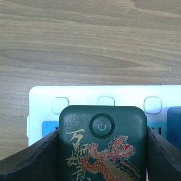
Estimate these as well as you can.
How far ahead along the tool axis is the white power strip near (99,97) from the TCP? 46 millimetres
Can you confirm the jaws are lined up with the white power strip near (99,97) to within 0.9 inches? Yes
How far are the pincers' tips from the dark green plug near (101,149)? 24 millimetres
